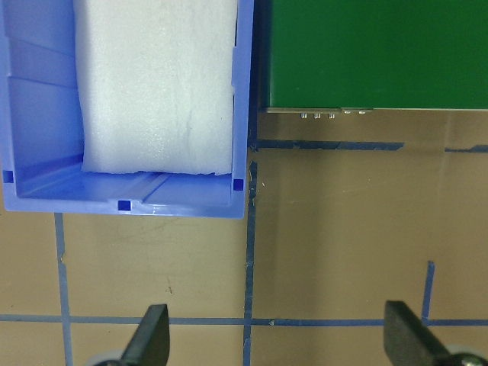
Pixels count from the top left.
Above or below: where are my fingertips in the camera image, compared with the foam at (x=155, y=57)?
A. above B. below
B
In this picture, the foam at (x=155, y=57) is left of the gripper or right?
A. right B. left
B
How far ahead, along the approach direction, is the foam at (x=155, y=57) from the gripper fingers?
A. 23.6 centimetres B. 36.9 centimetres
A
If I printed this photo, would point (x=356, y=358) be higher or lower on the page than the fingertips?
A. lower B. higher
A
